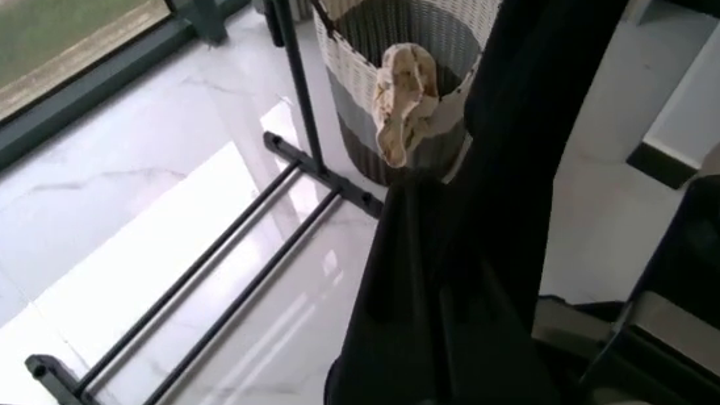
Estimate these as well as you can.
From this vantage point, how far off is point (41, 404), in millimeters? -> 881 mm or so.
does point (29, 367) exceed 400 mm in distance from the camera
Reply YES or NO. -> YES
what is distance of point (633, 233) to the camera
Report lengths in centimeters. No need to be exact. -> Maybe 102 cm.
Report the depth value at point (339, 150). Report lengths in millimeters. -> It's roughly 1180 mm from the lens.
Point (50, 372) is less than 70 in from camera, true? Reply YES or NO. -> YES
